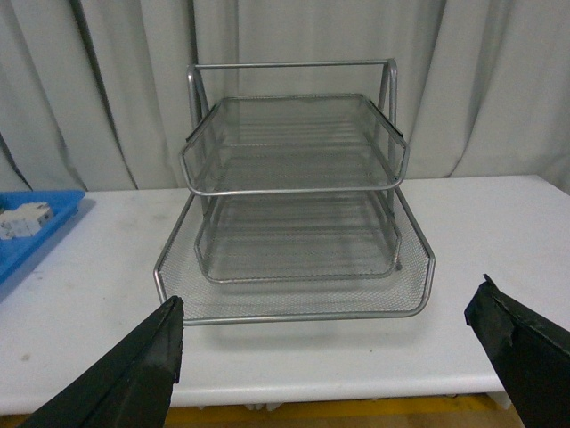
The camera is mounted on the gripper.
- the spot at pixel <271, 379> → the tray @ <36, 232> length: 0.486 metres
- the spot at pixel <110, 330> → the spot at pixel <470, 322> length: 0.430 metres
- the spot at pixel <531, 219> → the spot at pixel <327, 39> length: 0.460 metres
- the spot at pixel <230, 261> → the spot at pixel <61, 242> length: 0.295 metres
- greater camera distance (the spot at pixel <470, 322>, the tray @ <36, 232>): The tray @ <36, 232>
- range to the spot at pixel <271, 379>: 0.363 metres
